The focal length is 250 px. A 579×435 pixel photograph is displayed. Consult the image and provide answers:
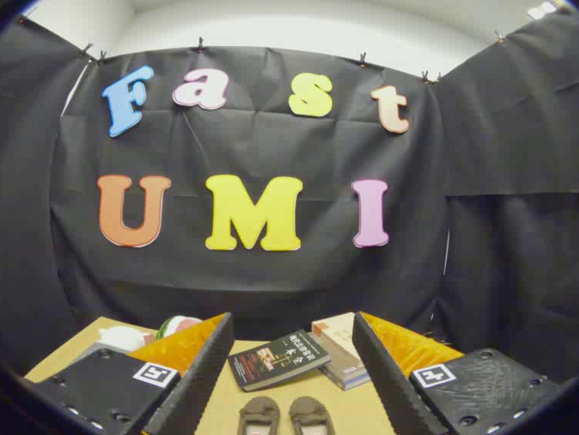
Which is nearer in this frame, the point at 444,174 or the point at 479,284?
the point at 479,284

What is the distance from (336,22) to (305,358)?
1802 millimetres

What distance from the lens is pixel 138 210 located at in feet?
2.75

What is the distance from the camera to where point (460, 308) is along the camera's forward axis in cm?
81.3

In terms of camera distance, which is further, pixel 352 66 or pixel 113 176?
pixel 352 66

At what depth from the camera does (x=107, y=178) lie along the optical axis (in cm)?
81.0

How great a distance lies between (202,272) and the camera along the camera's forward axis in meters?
0.85

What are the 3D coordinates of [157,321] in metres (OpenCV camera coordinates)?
(-0.535, 0.484, 0.807)

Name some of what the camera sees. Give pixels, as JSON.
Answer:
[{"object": "table", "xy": [357, 431]}]

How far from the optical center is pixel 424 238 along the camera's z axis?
98.9 cm

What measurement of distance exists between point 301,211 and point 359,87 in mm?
759

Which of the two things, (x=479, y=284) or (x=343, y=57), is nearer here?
(x=479, y=284)

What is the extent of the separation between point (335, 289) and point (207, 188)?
0.67 meters

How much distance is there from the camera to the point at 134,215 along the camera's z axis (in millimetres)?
832

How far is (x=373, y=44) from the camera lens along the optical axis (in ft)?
3.29

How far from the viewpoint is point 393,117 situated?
0.99 m

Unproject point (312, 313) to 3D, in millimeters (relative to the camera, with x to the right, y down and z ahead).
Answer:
(86, 439, 911)

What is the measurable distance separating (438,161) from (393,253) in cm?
55.4
